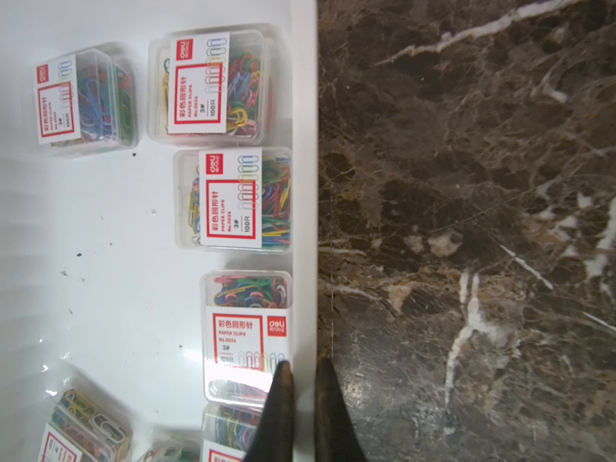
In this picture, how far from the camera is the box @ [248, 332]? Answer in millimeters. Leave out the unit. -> 133
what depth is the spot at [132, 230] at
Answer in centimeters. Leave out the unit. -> 15.8
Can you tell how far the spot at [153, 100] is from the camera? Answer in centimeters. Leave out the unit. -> 14.3
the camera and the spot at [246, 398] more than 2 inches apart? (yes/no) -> yes
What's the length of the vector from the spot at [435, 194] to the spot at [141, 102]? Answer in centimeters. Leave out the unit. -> 17.2
